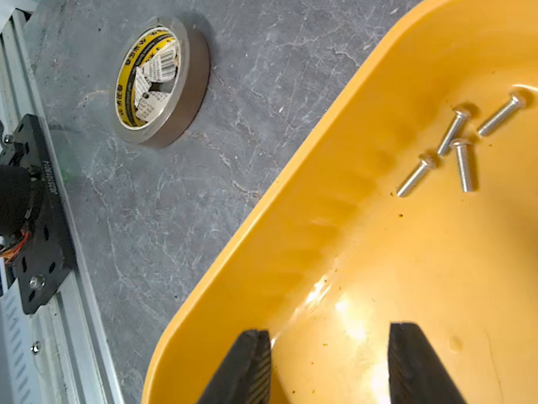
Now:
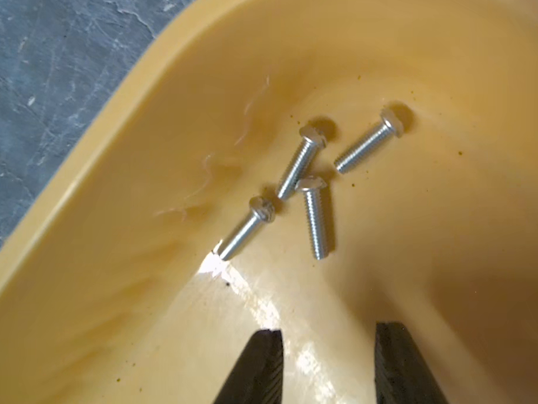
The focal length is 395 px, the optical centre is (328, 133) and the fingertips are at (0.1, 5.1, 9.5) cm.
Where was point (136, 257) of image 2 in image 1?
[343, 194]
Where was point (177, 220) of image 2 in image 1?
[371, 170]
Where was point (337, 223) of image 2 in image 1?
[479, 172]
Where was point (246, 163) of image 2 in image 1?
[416, 133]
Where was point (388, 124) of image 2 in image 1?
[515, 100]
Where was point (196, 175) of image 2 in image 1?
[384, 141]
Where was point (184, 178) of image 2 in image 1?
[377, 143]
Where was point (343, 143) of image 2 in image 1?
[483, 118]
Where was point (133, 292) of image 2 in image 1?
[340, 217]
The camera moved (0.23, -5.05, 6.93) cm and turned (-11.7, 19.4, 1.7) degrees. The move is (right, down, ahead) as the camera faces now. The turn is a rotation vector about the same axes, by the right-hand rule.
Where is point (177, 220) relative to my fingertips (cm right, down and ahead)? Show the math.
Match in image 1: (371, 170)
Lens distortion: small
Corrected for the turn = (371, 170) rotated by (11.7, -19.4, -1.7) degrees = (235, 89)
Shift in y = 89 - 220 = -131 px
Pixels from centre = 89 - 133 = -44 px
Depth = (focal length * move down - pixels from centre * move ahead) / shift = (395 * (-5.05) - (-44) * 6.93) / (-131) = (-1994.75 - (-304.92)) / (-131) = -1689.83 / (-131) = 12.9 cm
Right of the camera ~ -4.9 cm
Down from the camera ~ 2.6 cm
From the fingertips = (right, down, depth) - fingertips = (-4.9, 2.6, 12.9) - (0.1, 5.1, 9.5) = (-5.0, -2.5, 3.4) cm
Between the fingers? no
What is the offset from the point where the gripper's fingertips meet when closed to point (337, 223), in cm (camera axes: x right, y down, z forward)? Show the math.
Match in image 1: (479, 172)
Lens distortion: small
Corrected for the turn = (479, 172) rotated by (11.7, -19.4, -1.7) degrees = (338, 88)
Shift in y = 88 - 223 = -135 px
Pixels from centre = 88 - 133 = -45 px
Depth = (focal length * move down - pixels from centre * move ahead) / shift = (395 * (-5.05) - (-45) * 6.93) / (-135) = (-1994.75 - (-311.85)) / (-135) = -1682.9 / (-135) = 12.5 cm
Right of the camera ~ 0.3 cm
Down from the camera ~ 2.6 cm
From the fingertips = (right, down, depth) - fingertips = (0.3, 2.6, 12.5) - (0.1, 5.1, 9.5) = (0.2, -2.5, 3.0) cm
Between the fingers? no
